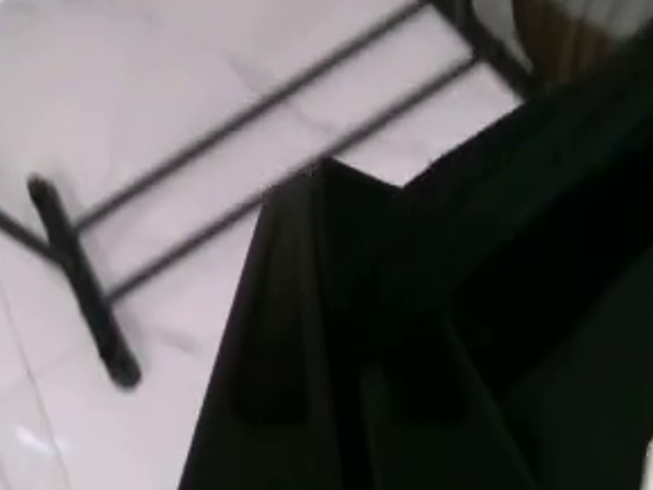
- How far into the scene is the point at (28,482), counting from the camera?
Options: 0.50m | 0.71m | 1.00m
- 1.00m
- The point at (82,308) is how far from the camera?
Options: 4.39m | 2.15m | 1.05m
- 1.05m
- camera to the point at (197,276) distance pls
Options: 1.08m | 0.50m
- 1.08m
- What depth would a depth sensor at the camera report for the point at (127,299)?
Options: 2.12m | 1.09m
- 1.09m
